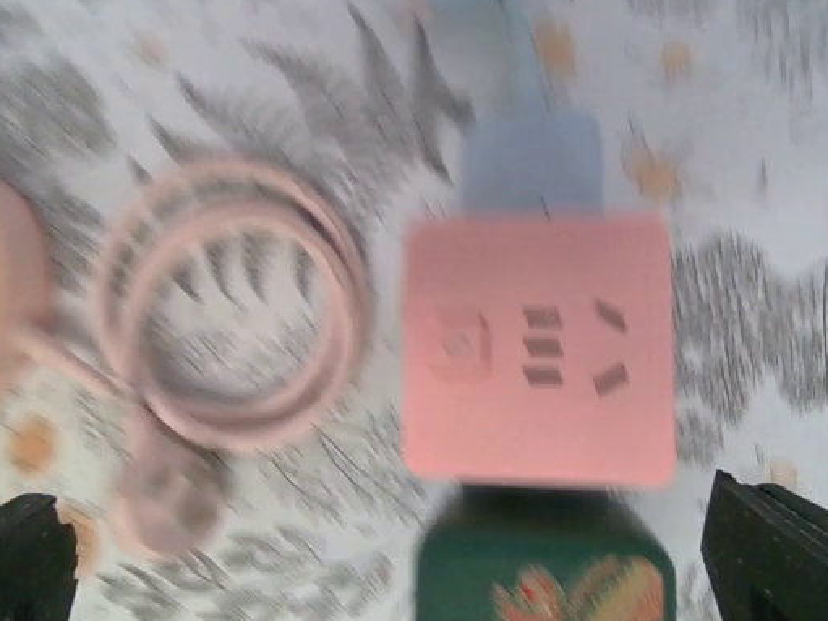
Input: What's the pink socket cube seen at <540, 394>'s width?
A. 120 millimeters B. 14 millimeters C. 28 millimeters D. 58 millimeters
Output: D.
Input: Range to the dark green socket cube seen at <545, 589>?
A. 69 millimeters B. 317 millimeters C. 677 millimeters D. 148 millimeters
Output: D.
